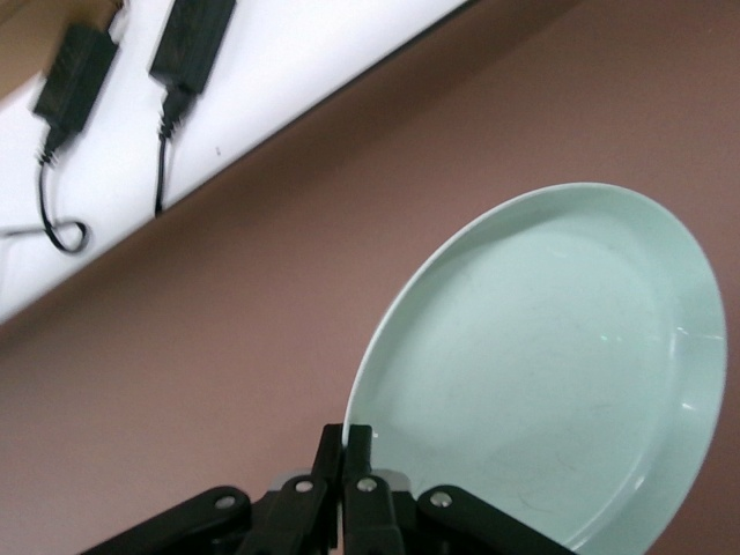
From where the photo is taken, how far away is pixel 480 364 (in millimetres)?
173

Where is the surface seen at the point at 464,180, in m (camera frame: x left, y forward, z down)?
(-0.068, 0.335, -0.076)

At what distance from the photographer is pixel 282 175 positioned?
1.244 feet

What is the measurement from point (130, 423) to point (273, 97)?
31.4cm

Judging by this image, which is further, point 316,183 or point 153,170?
point 153,170

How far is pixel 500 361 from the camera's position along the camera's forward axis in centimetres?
17.5

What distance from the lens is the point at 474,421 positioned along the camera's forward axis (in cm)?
17.6

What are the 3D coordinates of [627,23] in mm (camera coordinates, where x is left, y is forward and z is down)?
(-181, 317, -185)

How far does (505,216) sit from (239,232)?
0.909 feet

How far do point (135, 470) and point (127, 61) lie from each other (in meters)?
0.39

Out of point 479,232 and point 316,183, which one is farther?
point 316,183

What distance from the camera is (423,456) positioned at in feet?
0.56

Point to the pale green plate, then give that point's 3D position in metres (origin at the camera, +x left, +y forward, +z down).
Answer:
(542, 370), at (-0.068, 0.180, 0.036)

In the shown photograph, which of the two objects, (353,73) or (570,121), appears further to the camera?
(353,73)

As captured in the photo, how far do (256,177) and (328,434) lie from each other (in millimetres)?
287

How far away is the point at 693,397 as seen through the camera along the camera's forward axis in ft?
0.65

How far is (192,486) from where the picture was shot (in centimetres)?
36.8

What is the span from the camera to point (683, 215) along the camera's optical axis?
29.2 centimetres
